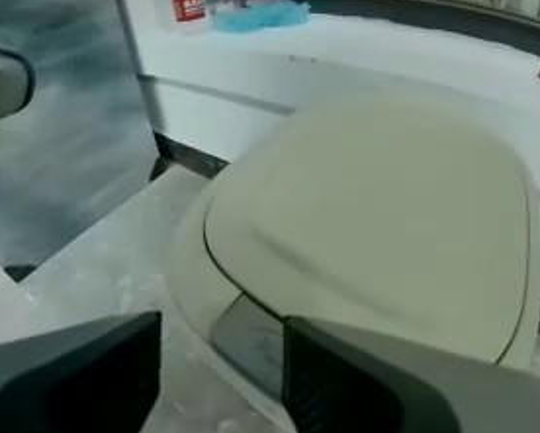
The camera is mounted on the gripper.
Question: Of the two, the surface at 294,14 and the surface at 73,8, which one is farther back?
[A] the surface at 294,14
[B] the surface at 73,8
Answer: [A] the surface at 294,14

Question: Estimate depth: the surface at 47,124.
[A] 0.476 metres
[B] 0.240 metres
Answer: [A] 0.476 metres

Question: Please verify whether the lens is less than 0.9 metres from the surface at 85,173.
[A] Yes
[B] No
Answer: [A] Yes

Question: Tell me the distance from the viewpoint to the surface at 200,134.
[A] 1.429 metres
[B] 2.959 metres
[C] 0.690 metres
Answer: [C] 0.690 metres

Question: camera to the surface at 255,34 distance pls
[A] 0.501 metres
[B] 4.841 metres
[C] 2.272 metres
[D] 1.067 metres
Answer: [A] 0.501 metres

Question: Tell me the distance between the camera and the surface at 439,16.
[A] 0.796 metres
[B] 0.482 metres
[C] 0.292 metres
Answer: [B] 0.482 metres

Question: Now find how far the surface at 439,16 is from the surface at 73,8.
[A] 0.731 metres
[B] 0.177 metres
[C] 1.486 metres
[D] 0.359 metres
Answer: [A] 0.731 metres

